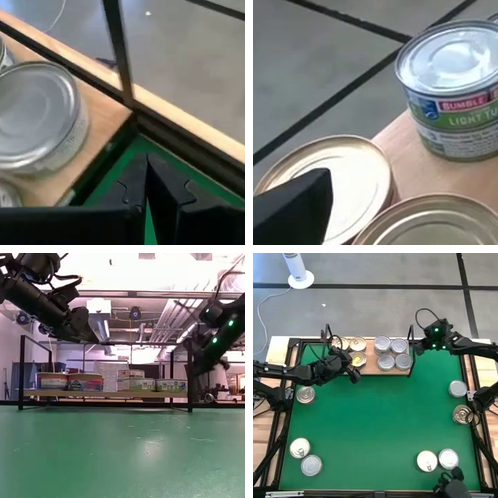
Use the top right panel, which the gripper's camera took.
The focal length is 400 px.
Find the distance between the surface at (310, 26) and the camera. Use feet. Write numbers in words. nine feet
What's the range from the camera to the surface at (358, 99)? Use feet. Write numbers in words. six feet
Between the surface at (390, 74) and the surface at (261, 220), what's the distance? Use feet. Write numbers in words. six feet
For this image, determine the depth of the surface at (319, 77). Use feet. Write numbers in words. seven feet
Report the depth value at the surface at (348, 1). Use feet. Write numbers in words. nine feet
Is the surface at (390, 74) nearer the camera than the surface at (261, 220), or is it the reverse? the surface at (261, 220)
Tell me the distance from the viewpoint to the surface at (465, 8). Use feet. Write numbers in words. seven feet
